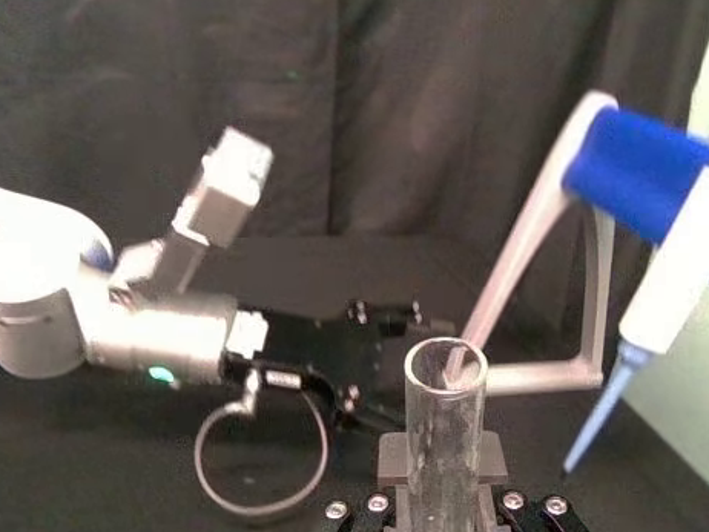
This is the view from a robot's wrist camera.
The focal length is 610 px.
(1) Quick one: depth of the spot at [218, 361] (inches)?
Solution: Around 14.6 inches.
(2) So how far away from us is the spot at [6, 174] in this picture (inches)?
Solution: Around 28.1 inches.
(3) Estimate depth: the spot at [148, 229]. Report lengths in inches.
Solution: Around 30.6 inches.
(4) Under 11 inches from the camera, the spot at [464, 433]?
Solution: Yes.
